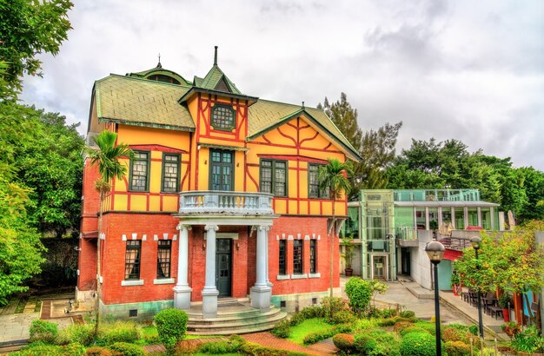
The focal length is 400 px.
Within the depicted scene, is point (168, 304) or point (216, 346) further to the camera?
point (168, 304)

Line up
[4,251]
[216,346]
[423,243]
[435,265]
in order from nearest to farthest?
[435,265]
[216,346]
[4,251]
[423,243]

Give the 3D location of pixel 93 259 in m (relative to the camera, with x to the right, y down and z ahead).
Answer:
(-10.76, 4.90, 23.94)

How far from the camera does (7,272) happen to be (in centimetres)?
1967

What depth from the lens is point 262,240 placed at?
19938mm

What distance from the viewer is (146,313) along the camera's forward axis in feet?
61.1

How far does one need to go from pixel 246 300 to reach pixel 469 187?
34.4 meters

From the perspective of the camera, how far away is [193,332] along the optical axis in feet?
55.9

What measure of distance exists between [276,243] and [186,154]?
6.88 m

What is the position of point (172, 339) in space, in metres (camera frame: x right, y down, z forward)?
(-3.46, 5.61, 13.82)

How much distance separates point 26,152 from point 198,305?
14920 mm

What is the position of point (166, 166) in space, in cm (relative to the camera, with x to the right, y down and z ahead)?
(-536, -60, 2016)

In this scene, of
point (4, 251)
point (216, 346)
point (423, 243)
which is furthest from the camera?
point (423, 243)

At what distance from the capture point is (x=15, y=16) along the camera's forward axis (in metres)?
10.1

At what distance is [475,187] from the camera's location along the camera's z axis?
4466 centimetres

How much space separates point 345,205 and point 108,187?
14.0 metres

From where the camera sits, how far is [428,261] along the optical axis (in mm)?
29047

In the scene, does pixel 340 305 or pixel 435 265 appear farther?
pixel 340 305

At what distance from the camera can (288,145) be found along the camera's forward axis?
912 inches

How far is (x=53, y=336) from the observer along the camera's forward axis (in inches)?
572

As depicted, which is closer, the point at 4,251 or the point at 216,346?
the point at 216,346

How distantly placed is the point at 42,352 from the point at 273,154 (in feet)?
48.6

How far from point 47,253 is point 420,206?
30.2 metres
